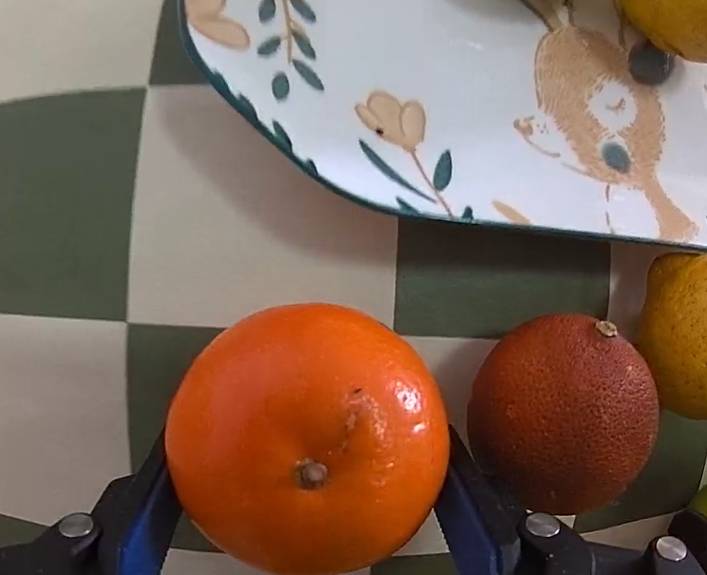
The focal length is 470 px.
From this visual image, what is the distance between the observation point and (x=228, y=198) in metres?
0.131

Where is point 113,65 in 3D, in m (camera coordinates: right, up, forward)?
(-0.076, 0.074, 0.126)

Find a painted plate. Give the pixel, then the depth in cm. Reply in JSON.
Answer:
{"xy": [454, 113], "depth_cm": 13.2}

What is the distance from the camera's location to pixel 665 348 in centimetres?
12.0

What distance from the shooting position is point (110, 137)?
0.412 ft

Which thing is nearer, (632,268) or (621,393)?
(621,393)

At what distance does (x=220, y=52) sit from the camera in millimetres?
105

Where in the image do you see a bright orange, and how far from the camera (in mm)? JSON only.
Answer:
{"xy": [307, 441], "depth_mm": 79}

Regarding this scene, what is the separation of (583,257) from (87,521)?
0.521 ft

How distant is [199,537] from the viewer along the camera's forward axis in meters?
0.128

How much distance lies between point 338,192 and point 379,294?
0.040m

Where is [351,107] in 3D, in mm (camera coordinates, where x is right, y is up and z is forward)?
(0, 51, 125)

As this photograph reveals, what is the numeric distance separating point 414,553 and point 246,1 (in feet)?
0.591

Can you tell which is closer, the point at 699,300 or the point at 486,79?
the point at 699,300

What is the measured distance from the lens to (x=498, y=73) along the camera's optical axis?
13.6 centimetres

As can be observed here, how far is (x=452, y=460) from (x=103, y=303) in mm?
107

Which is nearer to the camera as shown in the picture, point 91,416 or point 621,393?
point 621,393

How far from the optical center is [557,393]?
0.324ft

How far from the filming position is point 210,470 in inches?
3.13
